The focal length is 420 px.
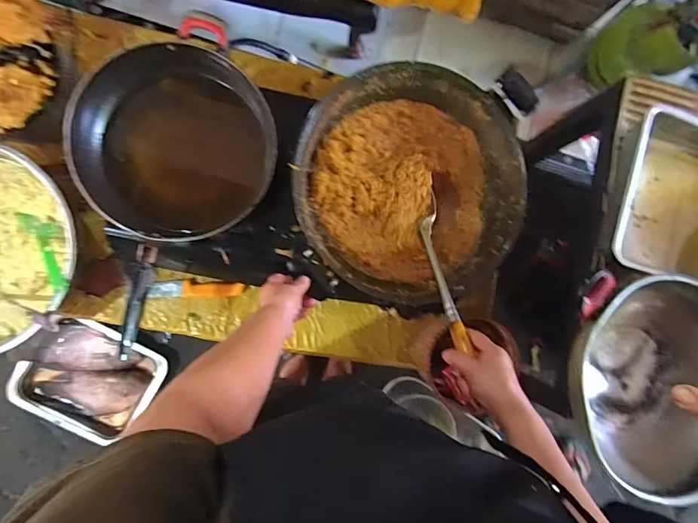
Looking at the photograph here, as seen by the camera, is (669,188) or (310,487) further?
(669,188)

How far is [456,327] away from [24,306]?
772 mm

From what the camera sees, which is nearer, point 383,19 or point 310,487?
point 310,487

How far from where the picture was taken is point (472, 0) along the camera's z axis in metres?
0.671

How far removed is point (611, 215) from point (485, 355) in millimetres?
369

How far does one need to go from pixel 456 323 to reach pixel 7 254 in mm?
817

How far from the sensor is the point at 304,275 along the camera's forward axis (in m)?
0.662

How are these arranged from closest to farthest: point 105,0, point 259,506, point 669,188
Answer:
point 259,506 → point 669,188 → point 105,0

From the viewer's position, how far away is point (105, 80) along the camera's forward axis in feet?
2.252

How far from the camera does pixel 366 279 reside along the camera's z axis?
0.749m

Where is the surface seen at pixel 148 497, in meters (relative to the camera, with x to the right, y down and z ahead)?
(-0.103, 0.121, 0.216)

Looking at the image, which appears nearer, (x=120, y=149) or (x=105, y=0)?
(x=120, y=149)

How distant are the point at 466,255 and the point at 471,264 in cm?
2.1

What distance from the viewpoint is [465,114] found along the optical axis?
0.762 meters

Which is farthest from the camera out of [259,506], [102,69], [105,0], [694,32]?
[105,0]

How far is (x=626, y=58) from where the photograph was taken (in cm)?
109.5

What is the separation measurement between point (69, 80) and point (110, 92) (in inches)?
3.90

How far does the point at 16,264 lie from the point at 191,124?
0.419 metres

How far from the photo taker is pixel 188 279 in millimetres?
881

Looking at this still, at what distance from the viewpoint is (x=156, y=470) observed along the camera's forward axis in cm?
23.7

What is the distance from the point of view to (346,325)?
3.044 feet

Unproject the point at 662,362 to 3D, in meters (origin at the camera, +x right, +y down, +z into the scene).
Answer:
(0.549, 0.176, 0.737)

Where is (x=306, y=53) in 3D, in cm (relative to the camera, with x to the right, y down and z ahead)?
(-12.2, -59.5, 120.4)
